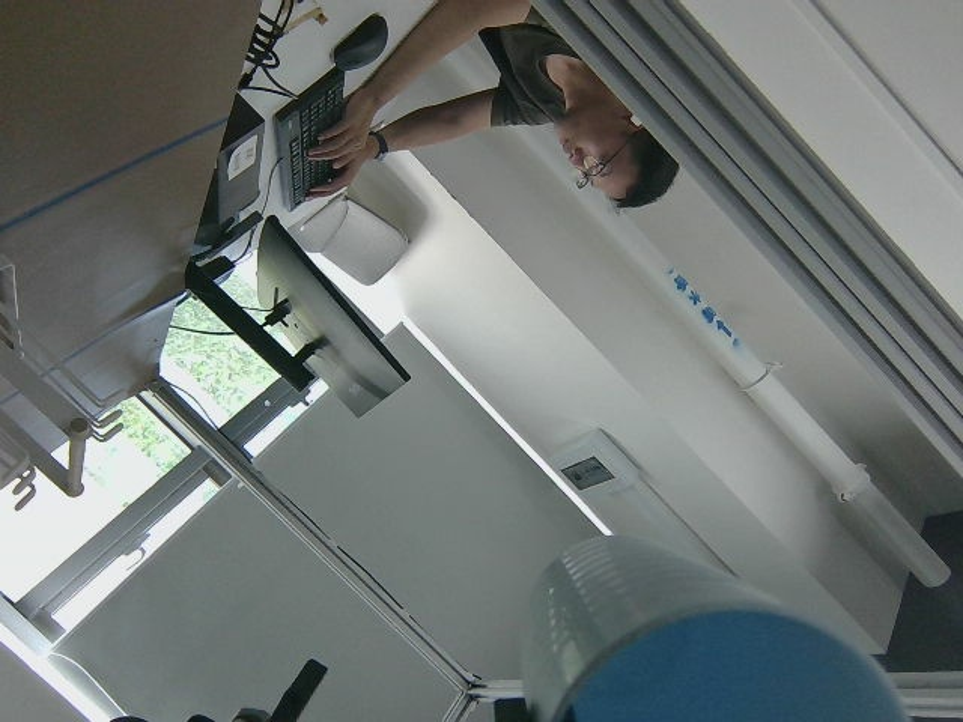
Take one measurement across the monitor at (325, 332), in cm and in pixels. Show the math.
Real size ≈ 31.5 cm
Edge pixels: (257, 251), (381, 399)
Apparent size = √((381 - 257)² + (399 - 251)²) = 193 px
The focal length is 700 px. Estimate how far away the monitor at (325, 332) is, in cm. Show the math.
Distance from the camera = focal length × real size / apparent size = 700 × 31.5 / 193 = 114.2 cm
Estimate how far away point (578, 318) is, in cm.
242.9
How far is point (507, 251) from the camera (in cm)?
239.0
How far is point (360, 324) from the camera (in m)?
1.030
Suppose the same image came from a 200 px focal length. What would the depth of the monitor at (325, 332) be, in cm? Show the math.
Distance from the camera = focal length × real size / apparent size = 200 × 31.5 / 193 = 32.6 cm
